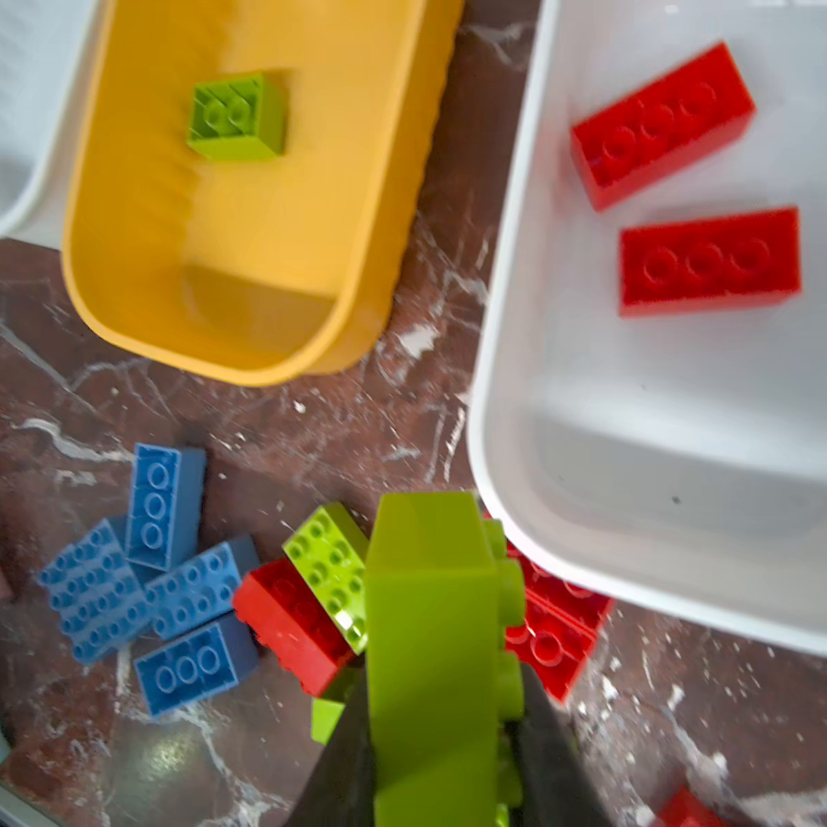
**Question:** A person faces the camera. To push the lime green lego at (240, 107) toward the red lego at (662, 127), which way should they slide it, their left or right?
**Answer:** Left.

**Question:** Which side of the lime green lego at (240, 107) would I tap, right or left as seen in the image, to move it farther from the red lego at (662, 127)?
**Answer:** Right.

